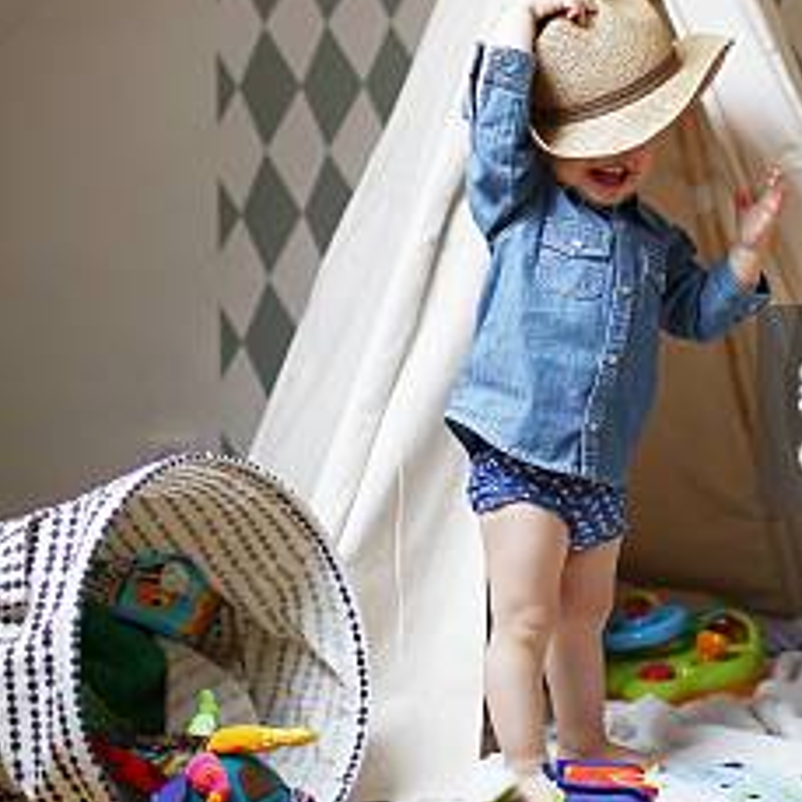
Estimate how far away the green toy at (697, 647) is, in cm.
290.4
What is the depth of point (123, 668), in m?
2.430
